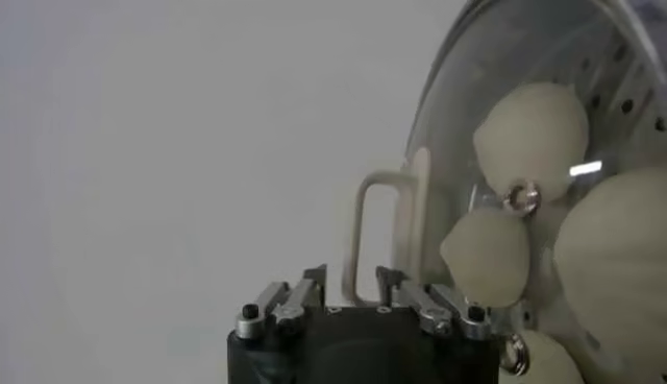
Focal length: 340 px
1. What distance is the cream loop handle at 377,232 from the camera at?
0.485 meters
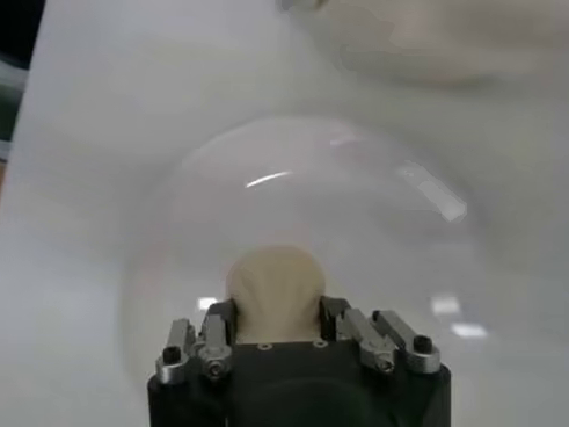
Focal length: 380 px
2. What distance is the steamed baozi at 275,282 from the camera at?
0.226 meters
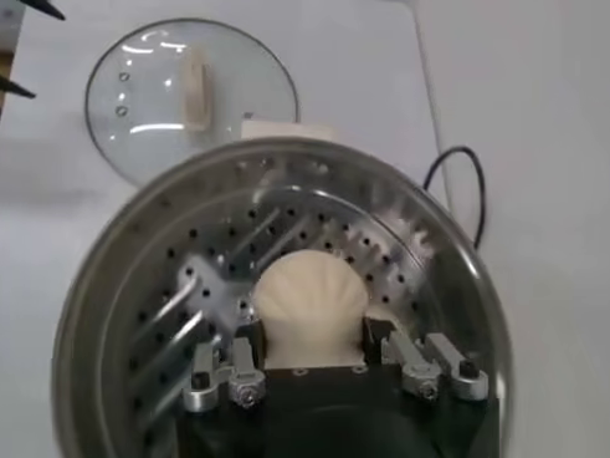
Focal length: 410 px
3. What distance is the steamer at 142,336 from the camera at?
0.309 meters
